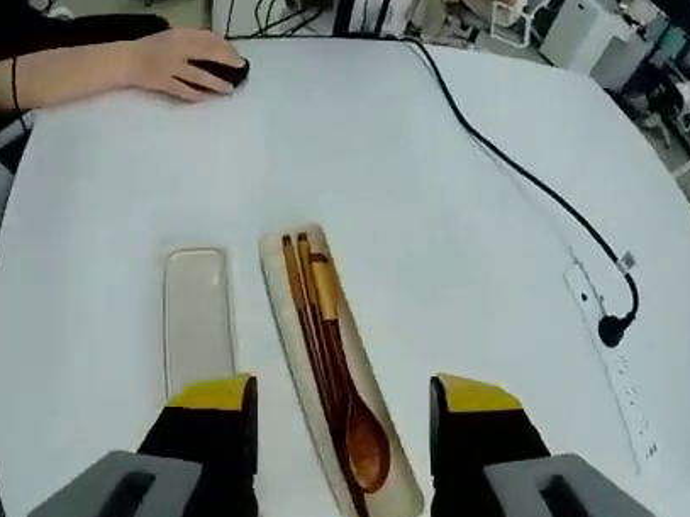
Seen from the camera, the point at column 451, row 117 lies at a depth of 0.44 metres.
The z-distance from the camera to the point at column 353, row 131 is 0.38 metres.
The image puts the point at column 75, row 336 at a depth of 0.22 metres.
As for the point at column 189, row 36 and the point at column 263, row 365, the farther away is the point at column 189, row 36.
In this image, the depth of the point at column 417, row 141 is roughly 0.40 metres.
The distance between the lens and the point at column 451, row 253 is 0.33 metres.
